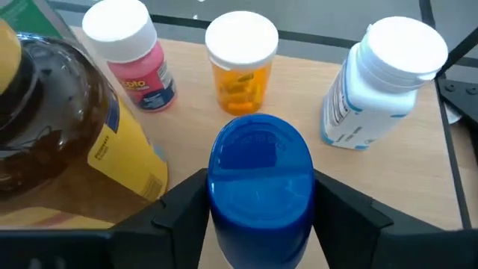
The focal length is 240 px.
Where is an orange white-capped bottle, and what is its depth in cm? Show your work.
Pixel: (240, 63)
Opposite edges: (213, 68), (273, 55)
Apparent span = √((273 - 213)² + (68 - 55)²) = 61 px
Real span ≈ 3.8 cm
Depth = focal length · real span / apparent span = 240 · 3.8 / 61 = 15.0 cm
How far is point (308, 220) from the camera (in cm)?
8.5
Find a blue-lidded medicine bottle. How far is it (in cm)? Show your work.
Pixel: (261, 168)
Opposite edges: (208, 191), (314, 191)
Apparent span = 314 - 208 = 106 px
Real span ≈ 3.8 cm
Depth = focal length · real span / apparent span = 240 · 3.8 / 106 = 8.6 cm
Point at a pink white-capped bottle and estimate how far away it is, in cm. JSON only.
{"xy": [135, 52], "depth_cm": 14.6}
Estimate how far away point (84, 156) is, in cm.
8.5
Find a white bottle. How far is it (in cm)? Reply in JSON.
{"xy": [381, 83], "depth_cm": 12.7}
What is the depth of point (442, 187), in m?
0.17
